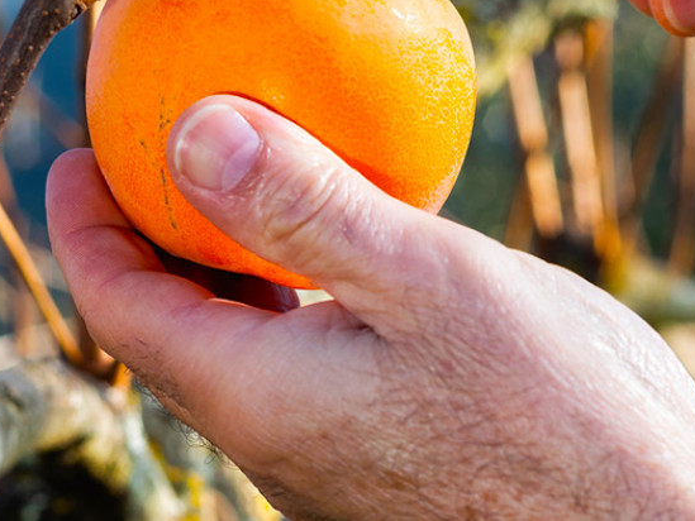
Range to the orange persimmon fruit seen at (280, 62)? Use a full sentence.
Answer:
The camera sees the orange persimmon fruit seen at (280, 62) at a depth of 9.7 in.
